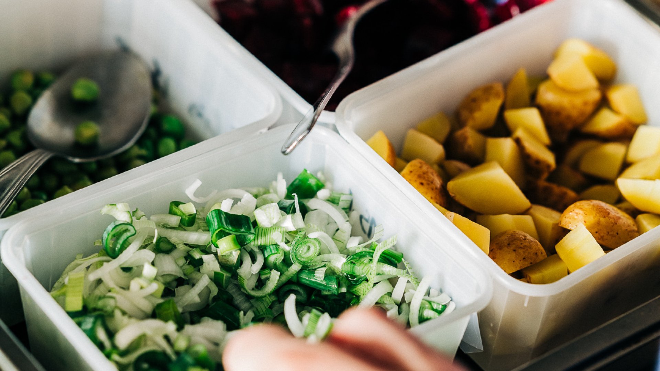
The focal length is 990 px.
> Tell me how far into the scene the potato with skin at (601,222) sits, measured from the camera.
Its depth is about 432mm.
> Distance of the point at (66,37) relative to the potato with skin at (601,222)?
Looks like 306mm.
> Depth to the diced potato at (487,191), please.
453mm, roughly.
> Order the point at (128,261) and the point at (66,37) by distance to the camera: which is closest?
That would be the point at (128,261).
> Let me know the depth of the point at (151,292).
Looks like 385mm.
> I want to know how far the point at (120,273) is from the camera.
393mm, roughly.
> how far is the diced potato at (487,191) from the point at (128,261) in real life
Best guess: 166mm.
